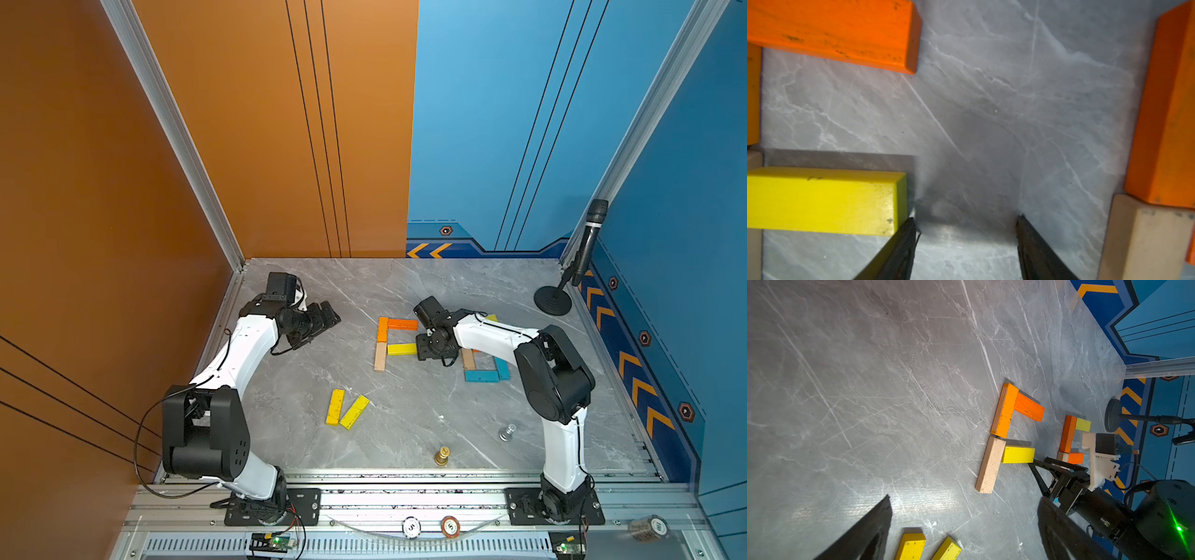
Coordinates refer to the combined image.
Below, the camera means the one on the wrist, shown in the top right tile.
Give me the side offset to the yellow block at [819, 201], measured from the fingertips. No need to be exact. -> 84 mm left
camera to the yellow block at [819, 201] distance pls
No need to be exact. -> 90 mm
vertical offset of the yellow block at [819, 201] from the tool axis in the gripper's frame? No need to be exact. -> 17 mm up
